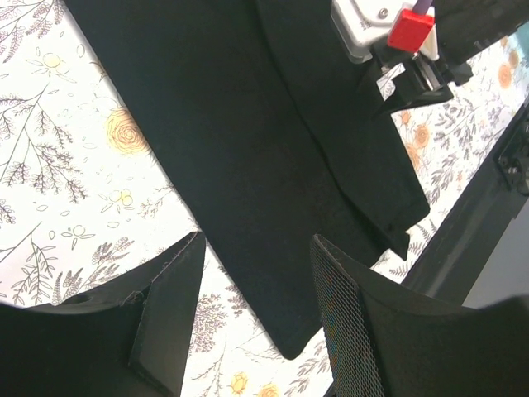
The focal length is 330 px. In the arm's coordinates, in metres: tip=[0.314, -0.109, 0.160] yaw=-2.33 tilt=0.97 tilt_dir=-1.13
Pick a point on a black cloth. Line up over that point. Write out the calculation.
Black cloth: pixel (195, 74)
Where the gripper would land: (177, 221)
Offset right in the picture ~ 0.013 m
Offset up in the picture ~ 0.127 m
Picture right, in the arm's axes = (cos(yaw), sin(yaw)) = (cos(-2.33), sin(-2.33)) = (-0.688, -0.725)
Picture up, in the arm's axes = (-sin(yaw), cos(yaw)) = (0.725, -0.688)
Move = offset right * picture right + offset up * picture up = 0.013 * (-0.688, -0.725) + 0.127 * (0.725, -0.688) = (0.083, -0.097) m
Target = tip + move = (0.314, -0.109) + (0.083, -0.097) = (0.397, -0.206) m
Length of the move = sqrt(0.083**2 + (-0.097)**2) = 0.128 m
Lined up before moving (within 0.02 m)? 0.128 >= 0.02, so no
